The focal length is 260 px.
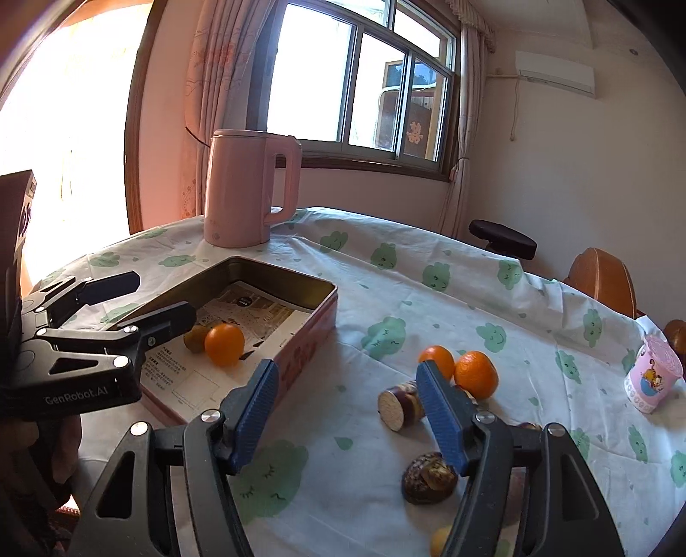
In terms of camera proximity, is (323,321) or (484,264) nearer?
(323,321)

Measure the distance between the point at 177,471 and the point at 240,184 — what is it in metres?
0.42

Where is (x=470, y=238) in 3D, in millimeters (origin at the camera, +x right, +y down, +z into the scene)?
(1137, -514, 2178)

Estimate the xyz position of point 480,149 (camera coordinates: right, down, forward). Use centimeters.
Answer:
(127.9, -138.8, 198.6)

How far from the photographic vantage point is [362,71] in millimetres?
1198

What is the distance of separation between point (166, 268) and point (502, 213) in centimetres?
253.4

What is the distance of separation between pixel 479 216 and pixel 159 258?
100.01 inches

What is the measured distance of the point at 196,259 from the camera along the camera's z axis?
0.39 metres

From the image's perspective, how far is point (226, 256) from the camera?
1.338 ft

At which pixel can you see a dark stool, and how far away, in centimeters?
(502, 240), 168.7 centimeters

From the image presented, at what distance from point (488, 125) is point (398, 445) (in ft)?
8.93

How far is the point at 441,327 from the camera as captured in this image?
0.993 ft

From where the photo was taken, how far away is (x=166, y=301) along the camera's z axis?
0.22 m

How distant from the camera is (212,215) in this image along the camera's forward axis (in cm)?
42.1

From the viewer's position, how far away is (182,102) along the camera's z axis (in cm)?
66.6

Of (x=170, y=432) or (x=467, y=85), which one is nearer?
(x=170, y=432)

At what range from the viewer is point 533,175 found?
1.71 m

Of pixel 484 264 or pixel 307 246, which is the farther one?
pixel 307 246
